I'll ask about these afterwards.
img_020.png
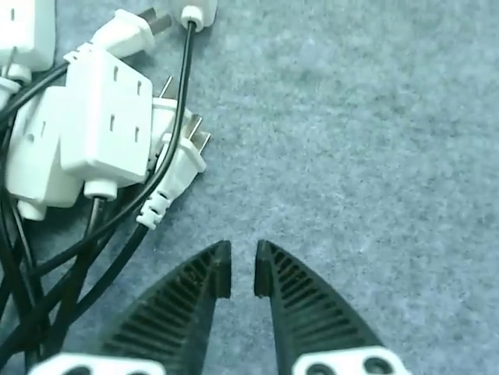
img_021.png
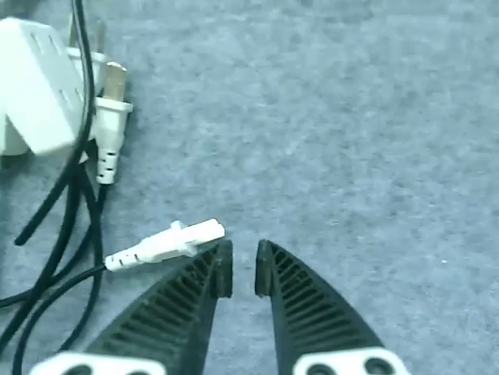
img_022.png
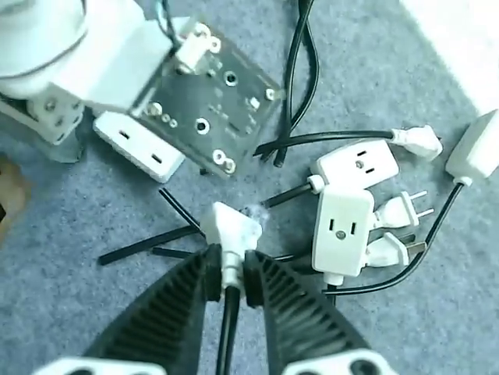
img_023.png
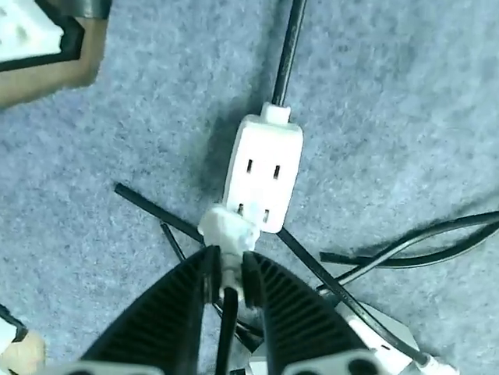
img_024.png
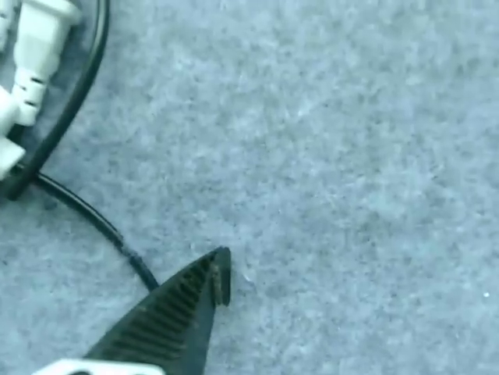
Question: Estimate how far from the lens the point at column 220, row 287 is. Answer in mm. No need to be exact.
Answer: 107

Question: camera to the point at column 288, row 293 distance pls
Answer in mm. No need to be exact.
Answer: 123

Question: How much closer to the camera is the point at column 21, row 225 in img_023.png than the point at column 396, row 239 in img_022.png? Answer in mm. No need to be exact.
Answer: 38

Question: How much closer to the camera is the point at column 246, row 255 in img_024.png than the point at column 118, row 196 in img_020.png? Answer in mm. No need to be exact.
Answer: 30

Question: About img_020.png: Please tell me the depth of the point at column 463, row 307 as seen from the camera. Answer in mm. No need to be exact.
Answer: 161

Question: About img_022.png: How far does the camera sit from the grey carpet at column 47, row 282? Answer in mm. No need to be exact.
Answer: 195

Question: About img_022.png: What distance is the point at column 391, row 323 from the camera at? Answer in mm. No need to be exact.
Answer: 229

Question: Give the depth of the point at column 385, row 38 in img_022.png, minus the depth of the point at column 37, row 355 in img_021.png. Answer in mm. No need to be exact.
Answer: 90

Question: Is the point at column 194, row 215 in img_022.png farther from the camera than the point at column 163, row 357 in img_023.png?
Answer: yes

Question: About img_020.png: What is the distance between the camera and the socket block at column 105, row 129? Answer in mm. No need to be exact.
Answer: 138

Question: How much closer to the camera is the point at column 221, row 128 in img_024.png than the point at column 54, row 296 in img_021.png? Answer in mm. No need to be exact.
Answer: 55

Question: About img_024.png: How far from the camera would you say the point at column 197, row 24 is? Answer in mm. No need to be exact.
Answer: 117

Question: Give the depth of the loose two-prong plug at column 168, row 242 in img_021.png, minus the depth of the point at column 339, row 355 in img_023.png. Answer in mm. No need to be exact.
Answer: 84

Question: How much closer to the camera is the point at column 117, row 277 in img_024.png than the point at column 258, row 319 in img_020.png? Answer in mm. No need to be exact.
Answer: 39

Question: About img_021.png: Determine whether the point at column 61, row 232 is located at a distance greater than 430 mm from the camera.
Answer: no

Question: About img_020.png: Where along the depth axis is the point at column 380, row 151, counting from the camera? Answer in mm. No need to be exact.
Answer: 173

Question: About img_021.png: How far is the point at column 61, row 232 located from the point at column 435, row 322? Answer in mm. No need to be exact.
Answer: 188

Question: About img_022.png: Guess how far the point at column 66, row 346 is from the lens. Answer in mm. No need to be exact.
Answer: 191

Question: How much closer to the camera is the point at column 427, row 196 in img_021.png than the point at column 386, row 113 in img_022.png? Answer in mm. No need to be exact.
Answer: 85

